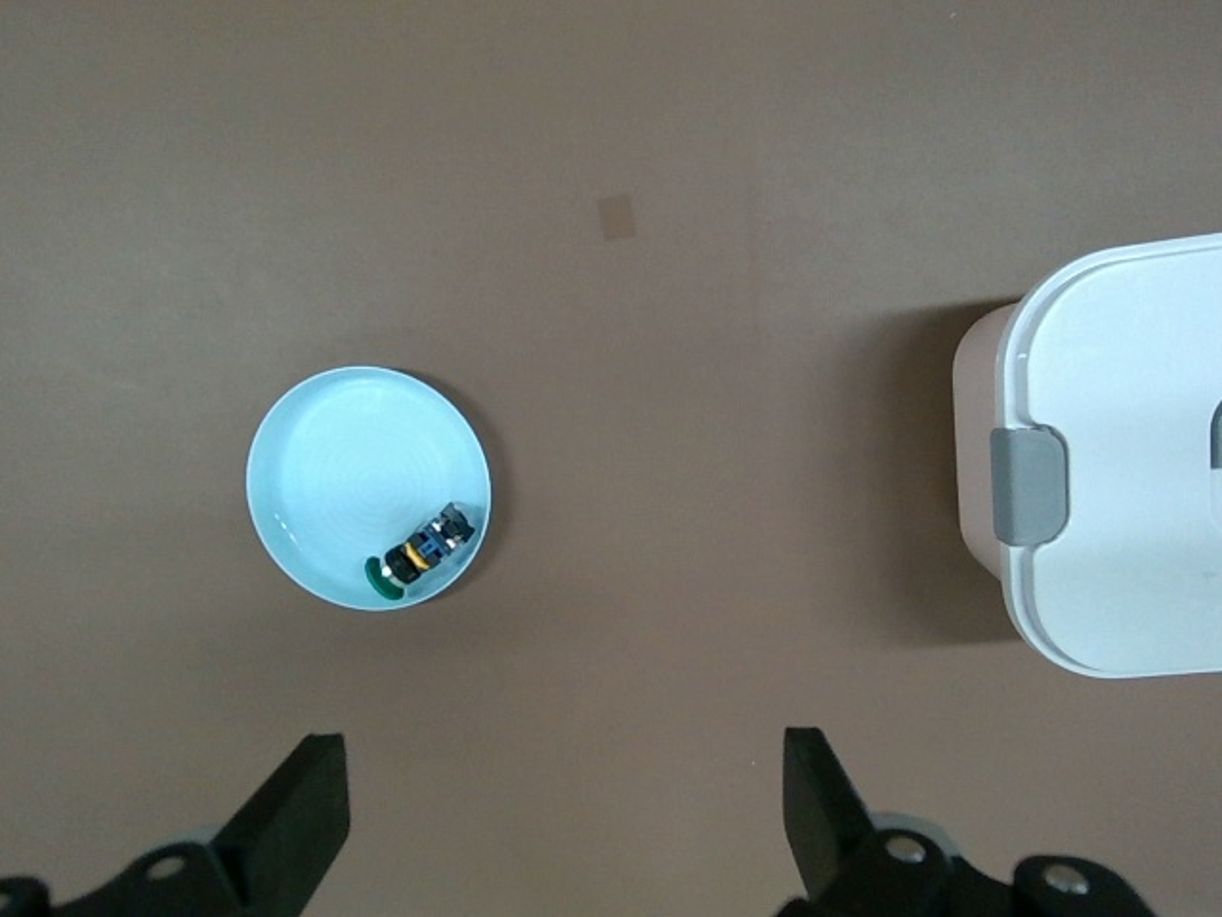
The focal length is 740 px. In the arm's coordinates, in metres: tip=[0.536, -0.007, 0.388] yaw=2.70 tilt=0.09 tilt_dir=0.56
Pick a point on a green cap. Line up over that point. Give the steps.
Green cap: at (417, 554)
Spot straight below the gripper: (629, 463)
Gap right in the picture ≈ -0.152 m
Gap up in the picture ≈ -0.057 m
Picture right, in the arm's axes = (cos(yaw), sin(yaw)) = (cos(2.70), sin(2.70)) = (-0.904, 0.427)
Picture up, in the arm's axes = (-sin(yaw), cos(yaw)) = (-0.427, -0.904)
Move = gap right * picture right + gap up * picture up = -0.152 * (-0.904, 0.427) + (-0.057) * (-0.427, -0.904) = (0.162, -0.013) m
Goal = tip + move = (0.536, -0.007) + (0.162, -0.013) = (0.698, -0.020) m
Length of the move = sqrt(0.162^2 + (-0.013)^2) = 0.163 m
Lined up before moving (within 0.02 m)? 0.163 >= 0.02, so no
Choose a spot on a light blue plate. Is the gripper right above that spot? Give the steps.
Light blue plate: at (344, 469)
Spot straight below the gripper: (629, 463)
Gap right in the picture ≈ -0.217 m
Gap up in the picture ≈ -0.001 m
Picture right, in the arm's axes = (cos(yaw), sin(yaw)) = (cos(2.70), sin(2.70)) = (-0.904, 0.427)
Picture up, in the arm's axes = (-sin(yaw), cos(yaw)) = (-0.427, -0.904)
Move = gap right * picture right + gap up * picture up = -0.217 * (-0.904, 0.427) + (-0.001) * (-0.427, -0.904) = (0.197, -0.092) m
Goal = tip + move = (0.536, -0.007) + (0.197, -0.092) = (0.733, -0.099) m
Length of the move = sqrt(0.197^2 + (-0.092)^2) = 0.217 m
Lined up (within 0.02 m)? 0.217 >= 0.02, so no
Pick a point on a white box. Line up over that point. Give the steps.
White box: at (1125, 480)
Spot straight below the gripper: (629, 463)
Gap right in the picture ≈ 0.268 m
Gap up in the picture ≈ 0.012 m (measured in the arm's xy plane; from this camera angle, the point appears below the landing spot)
Picture right, in the arm's axes = (cos(yaw), sin(yaw)) = (cos(2.70), sin(2.70)) = (-0.904, 0.427)
Picture up, in the arm's axes = (-sin(yaw), cos(yaw)) = (-0.427, -0.904)
Move = gap right * picture right + gap up * picture up = 0.268 * (-0.904, 0.427) + 0.012 * (-0.427, -0.904) = (-0.247, 0.104) m
Goal = tip + move = (0.536, -0.007) + (-0.247, 0.104) = (0.289, 0.097) m
Length of the move = sqrt((-0.247)^2 + 0.104^2) = 0.268 m
Lined up before moving (within 0.02 m)? 0.268 >= 0.02, so no
